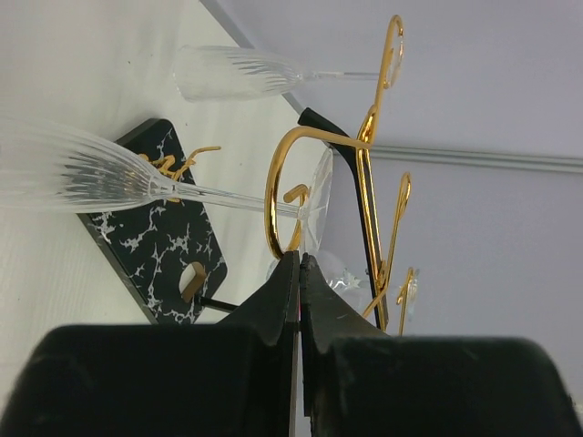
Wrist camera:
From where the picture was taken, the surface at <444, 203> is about 0.95 m away.
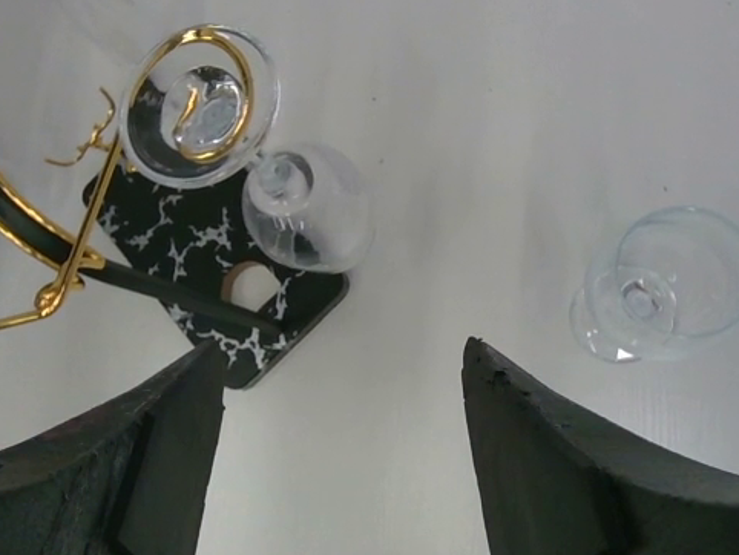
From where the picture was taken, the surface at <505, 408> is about 0.11 m away.
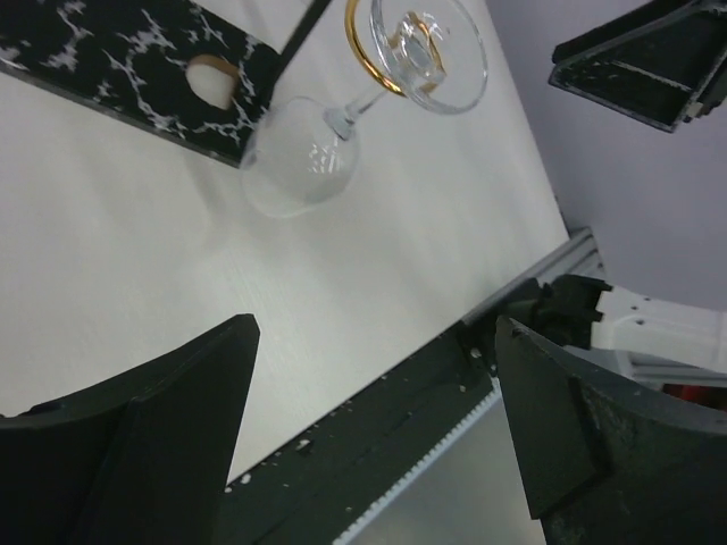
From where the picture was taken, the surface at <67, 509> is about 0.06 m away.
